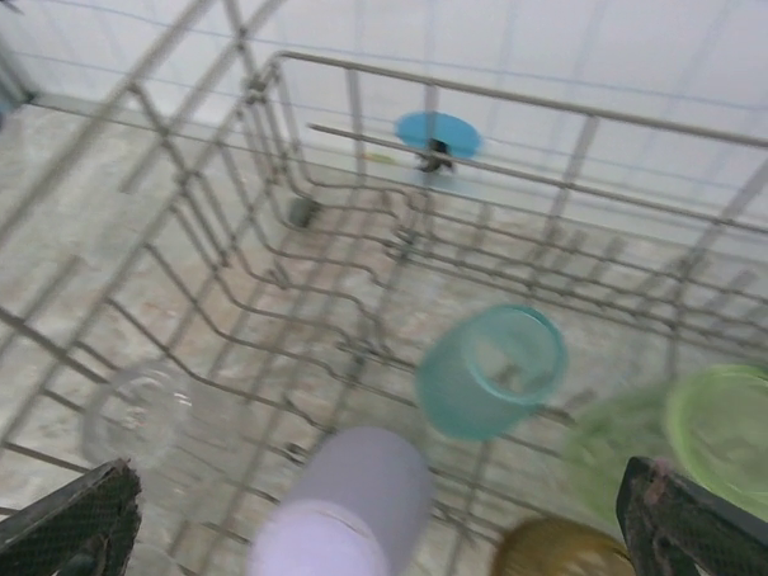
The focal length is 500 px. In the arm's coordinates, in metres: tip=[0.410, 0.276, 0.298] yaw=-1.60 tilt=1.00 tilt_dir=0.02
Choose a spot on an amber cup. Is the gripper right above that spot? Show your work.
Amber cup: pixel (559, 565)
Where the gripper would land: (398, 550)
Gap right in the picture ≈ 0.073 m
Gap up in the picture ≈ -0.005 m
Picture right, in the arm's axes = (cos(yaw), sin(yaw)) = (cos(-1.60), sin(-1.60)) = (-0.029, -1.000)
Picture up, in the arm's axes = (-sin(yaw), cos(yaw)) = (1.000, -0.029)
Move = gap right × picture right + gap up × picture up = 0.073 × (-0.029, -1.000) + (-0.005) × (1.000, -0.029) = (-0.007, -0.073) m
Goal = tip + move = (0.410, 0.276) + (-0.007, -0.073) = (0.403, 0.203) m
Length of the move = √((-0.007)² + (-0.073)²) = 0.073 m
Lined up (within 0.02 m)? 0.073 ≥ 0.02, so no
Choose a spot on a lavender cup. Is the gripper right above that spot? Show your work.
Lavender cup: pixel (337, 527)
Where the gripper would land: (398, 550)
Gap right in the picture ≈ -0.024 m
Gap up in the picture ≈ 0.007 m
Picture right, in the arm's axes = (cos(yaw), sin(yaw)) = (cos(-1.60), sin(-1.60)) = (-0.029, -1.000)
Picture up, in the arm's axes = (-sin(yaw), cos(yaw)) = (1.000, -0.029)
Move = gap right × picture right + gap up × picture up = -0.024 × (-0.029, -1.000) + 0.007 × (1.000, -0.029) = (0.008, 0.024) m
Goal = tip + move = (0.410, 0.276) + (0.008, 0.024) = (0.418, 0.300) m
Length of the move = √(0.008² + 0.024²) = 0.025 m
Lined up (within 0.02 m)? 0.025 ≥ 0.02, so no
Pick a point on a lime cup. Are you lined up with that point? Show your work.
Lime cup: pixel (724, 425)
Where the gripper would land: (398, 550)
Gap right in the picture ≈ 0.135 m
Gap up in the picture ≈ 0.043 m
Picture right, in the arm's axes = (cos(yaw), sin(yaw)) = (cos(-1.60), sin(-1.60)) = (-0.029, -1.000)
Picture up, in the arm's axes = (-sin(yaw), cos(yaw)) = (1.000, -0.029)
Move = gap right × picture right + gap up × picture up = 0.135 × (-0.029, -1.000) + 0.043 × (1.000, -0.029) = (0.039, -0.136) m
Goal = tip + move = (0.410, 0.276) + (0.039, -0.136) = (0.449, 0.140) m
Length of the move = √(0.039² + (-0.136)²) = 0.141 m
Lined up (within 0.02 m)? 0.141 ≥ 0.02, so no
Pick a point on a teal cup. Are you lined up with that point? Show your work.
Teal cup: pixel (491, 371)
Where the gripper would land: (398, 550)
Gap right in the picture ≈ 0.050 m
Gap up in the picture ≈ 0.083 m
Picture right, in the arm's axes = (cos(yaw), sin(yaw)) = (cos(-1.60), sin(-1.60)) = (-0.029, -1.000)
Picture up, in the arm's axes = (-sin(yaw), cos(yaw)) = (1.000, -0.029)
Move = gap right × picture right + gap up × picture up = 0.050 × (-0.029, -1.000) + 0.083 × (1.000, -0.029) = (0.082, -0.052) m
Goal = tip + move = (0.410, 0.276) + (0.082, -0.052) = (0.492, 0.224) m
Length of the move = √(0.082² + (-0.052)²) = 0.097 m
Lined up (within 0.02 m)? 0.097 ≥ 0.02, so no
